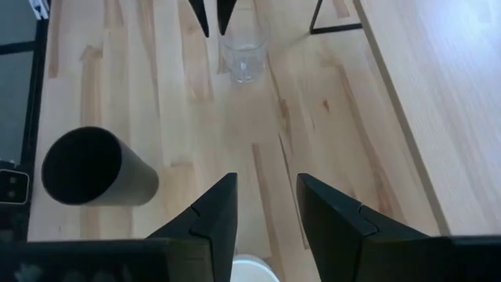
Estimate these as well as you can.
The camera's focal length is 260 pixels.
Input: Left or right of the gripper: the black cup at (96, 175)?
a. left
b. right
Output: a.
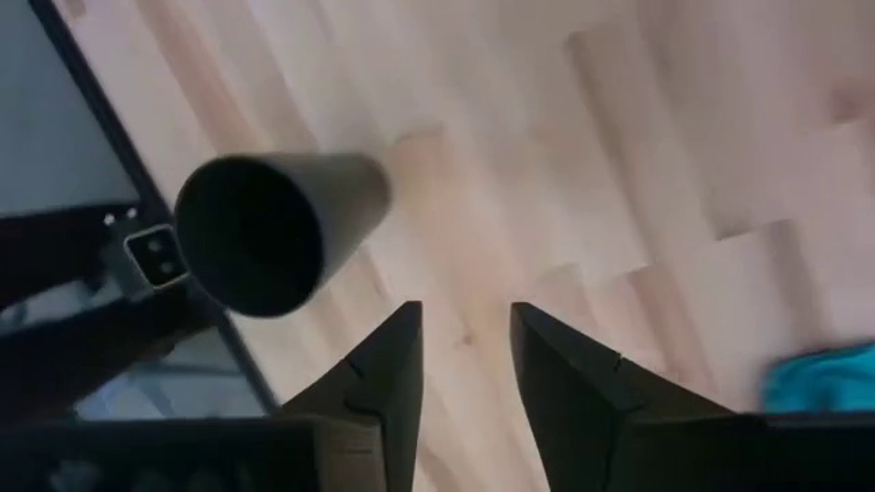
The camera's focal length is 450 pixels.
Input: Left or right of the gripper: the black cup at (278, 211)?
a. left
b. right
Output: a.
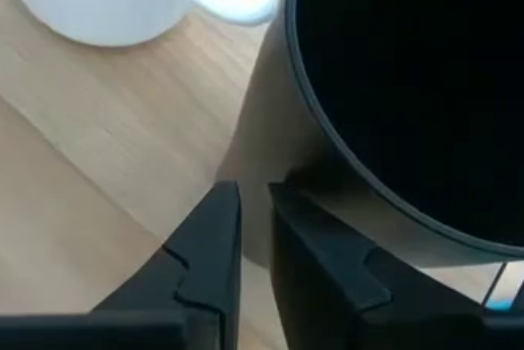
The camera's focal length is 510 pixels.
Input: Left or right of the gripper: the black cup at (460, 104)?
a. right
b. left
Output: a.
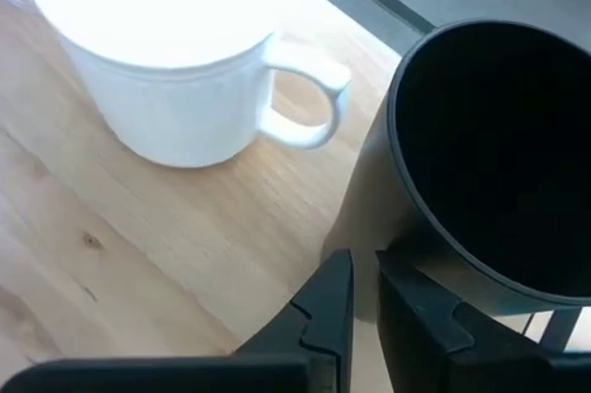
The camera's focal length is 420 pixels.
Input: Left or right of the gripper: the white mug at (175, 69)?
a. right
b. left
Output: b.
